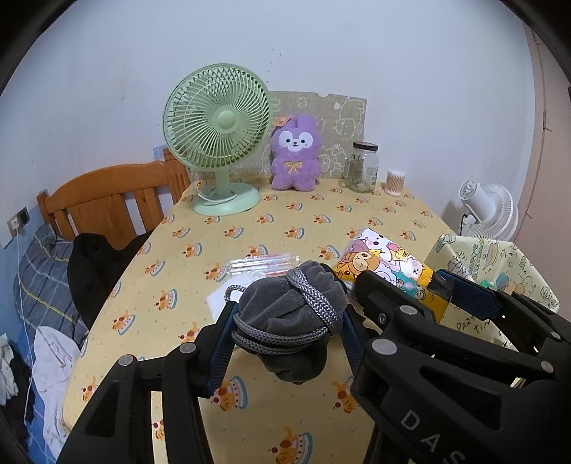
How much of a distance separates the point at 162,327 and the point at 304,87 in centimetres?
66.8

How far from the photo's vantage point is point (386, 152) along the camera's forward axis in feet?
2.083

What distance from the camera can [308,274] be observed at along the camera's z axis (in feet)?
0.343

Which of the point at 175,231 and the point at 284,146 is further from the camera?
the point at 284,146

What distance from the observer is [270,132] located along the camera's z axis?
23.29 inches

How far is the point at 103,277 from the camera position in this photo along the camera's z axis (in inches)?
21.52

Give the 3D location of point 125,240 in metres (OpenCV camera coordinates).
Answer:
(-0.682, -0.039, 0.738)

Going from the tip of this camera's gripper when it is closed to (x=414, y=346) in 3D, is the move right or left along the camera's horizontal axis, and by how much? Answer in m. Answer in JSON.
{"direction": "right", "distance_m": 0.043}

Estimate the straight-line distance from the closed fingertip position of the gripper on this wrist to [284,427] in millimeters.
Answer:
128

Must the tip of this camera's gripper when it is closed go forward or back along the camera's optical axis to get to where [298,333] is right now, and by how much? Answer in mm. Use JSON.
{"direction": "back", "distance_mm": 40}

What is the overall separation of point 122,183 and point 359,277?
2.735 ft

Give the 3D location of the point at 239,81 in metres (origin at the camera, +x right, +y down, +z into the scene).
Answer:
(-0.088, -0.306, 0.308)

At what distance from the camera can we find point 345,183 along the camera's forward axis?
626mm

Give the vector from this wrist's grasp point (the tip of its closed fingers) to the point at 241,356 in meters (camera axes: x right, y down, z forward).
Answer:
(-0.050, 0.080, 0.084)

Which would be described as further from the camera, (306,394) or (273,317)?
(306,394)

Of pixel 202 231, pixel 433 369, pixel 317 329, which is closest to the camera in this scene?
pixel 433 369

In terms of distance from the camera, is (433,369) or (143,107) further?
(143,107)

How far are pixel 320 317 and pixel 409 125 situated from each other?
0.768m

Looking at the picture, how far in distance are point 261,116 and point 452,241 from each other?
39.3cm

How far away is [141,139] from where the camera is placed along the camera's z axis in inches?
21.35

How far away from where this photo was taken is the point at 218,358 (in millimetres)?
77

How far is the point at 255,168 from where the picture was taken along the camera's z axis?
25.91 inches

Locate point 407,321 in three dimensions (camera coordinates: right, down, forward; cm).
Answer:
(4.1, 2.4, 6.5)

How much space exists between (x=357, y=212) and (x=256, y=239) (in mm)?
247

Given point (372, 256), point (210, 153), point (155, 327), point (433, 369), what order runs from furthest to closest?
1. point (210, 153)
2. point (155, 327)
3. point (372, 256)
4. point (433, 369)

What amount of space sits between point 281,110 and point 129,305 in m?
0.615

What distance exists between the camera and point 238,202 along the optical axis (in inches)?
19.40
